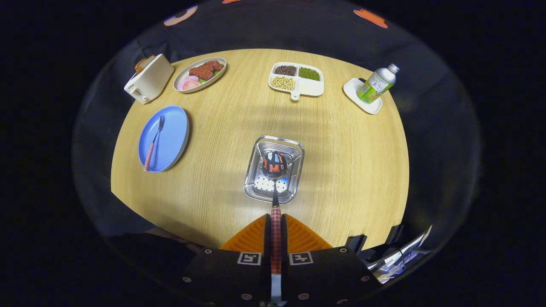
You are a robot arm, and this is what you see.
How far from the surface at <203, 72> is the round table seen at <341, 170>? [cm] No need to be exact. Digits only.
54
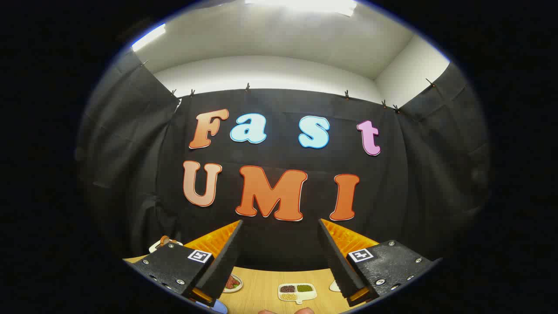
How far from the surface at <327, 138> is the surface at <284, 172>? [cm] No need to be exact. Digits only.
36
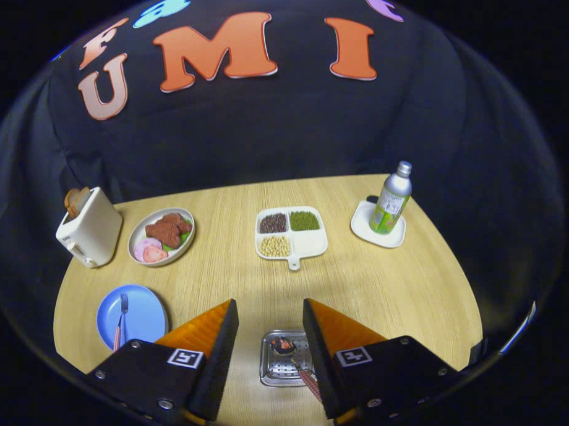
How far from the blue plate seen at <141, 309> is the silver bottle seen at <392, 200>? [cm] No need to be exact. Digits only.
59
